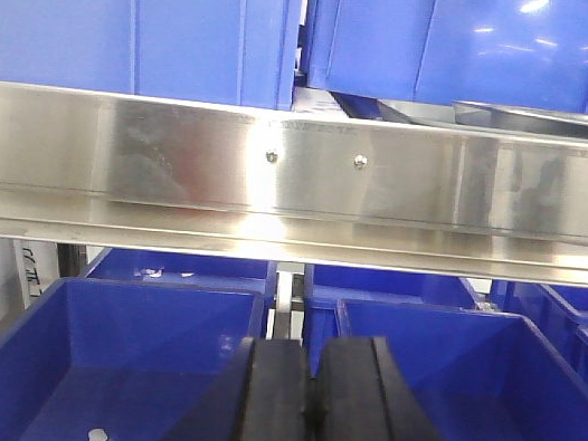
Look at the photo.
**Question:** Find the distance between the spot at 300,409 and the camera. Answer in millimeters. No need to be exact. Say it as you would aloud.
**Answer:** ninety-two millimetres

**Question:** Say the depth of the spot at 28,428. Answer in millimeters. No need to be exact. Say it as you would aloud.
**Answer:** eight hundred twenty-six millimetres

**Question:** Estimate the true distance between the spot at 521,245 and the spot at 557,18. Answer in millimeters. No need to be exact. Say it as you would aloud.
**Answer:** three hundred thirty-five millimetres

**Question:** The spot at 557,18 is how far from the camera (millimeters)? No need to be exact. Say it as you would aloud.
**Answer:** five hundred eighty-seven millimetres

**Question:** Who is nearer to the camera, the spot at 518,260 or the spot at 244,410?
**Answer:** the spot at 244,410

